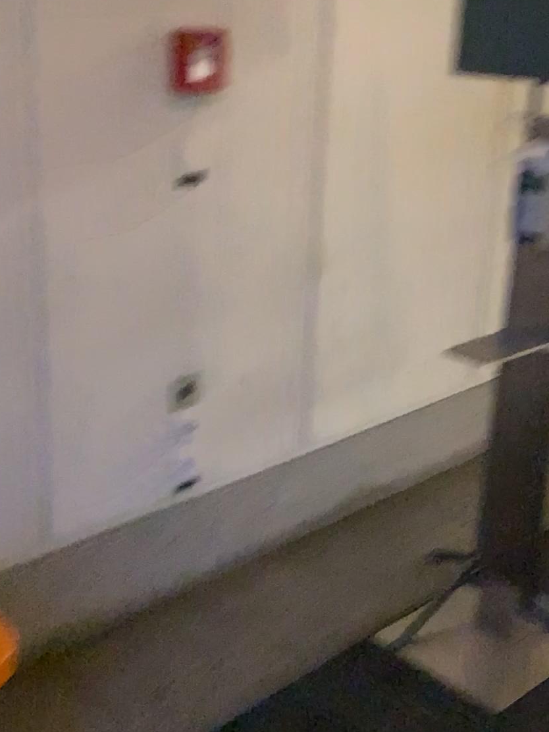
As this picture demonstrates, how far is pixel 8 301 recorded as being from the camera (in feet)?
7.48

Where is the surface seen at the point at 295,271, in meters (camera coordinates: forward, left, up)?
(2.94, -0.06, 0.27)

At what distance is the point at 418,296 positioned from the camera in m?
3.44

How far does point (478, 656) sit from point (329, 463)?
809mm

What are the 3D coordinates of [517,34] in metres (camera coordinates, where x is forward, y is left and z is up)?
(2.41, -0.56, 0.76)

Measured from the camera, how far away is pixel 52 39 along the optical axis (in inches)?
86.3

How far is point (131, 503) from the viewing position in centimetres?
272

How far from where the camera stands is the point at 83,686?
2505 mm

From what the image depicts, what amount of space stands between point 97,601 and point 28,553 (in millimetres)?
292

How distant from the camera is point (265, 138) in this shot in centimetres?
273

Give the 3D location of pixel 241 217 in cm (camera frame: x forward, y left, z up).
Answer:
(273, 9, 39)

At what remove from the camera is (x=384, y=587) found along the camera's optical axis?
9.80ft

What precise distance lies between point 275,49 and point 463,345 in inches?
57.9

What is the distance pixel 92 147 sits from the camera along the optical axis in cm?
234

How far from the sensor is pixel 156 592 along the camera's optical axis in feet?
9.39
